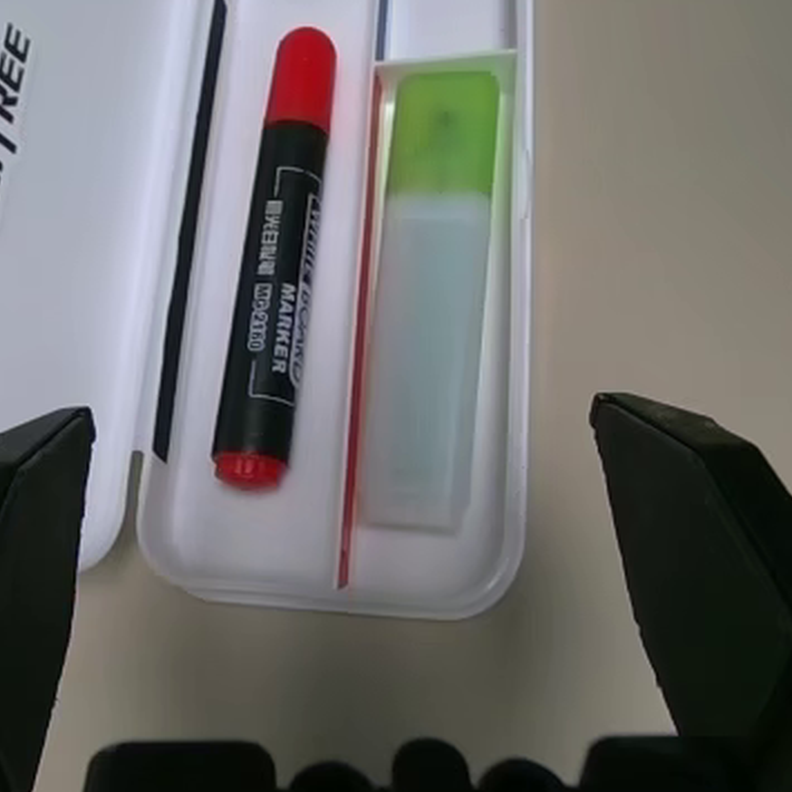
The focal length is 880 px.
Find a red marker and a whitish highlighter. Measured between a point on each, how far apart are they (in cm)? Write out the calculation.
Red marker: at (273, 288), depth ≈ 21.0 cm
Whitish highlighter: at (427, 308), depth ≈ 20.8 cm
Offset in the image plane ≈ 3.7 cm
Depth offset = 21.0 − 20.8 = 0.2 cm
Straight-line distance = √(offset in the image plane² + depth offset²) = √(3.7² + 0.2²) = 3.7 cm
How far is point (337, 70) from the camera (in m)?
0.236
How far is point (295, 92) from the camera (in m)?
0.227
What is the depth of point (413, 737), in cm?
18.5
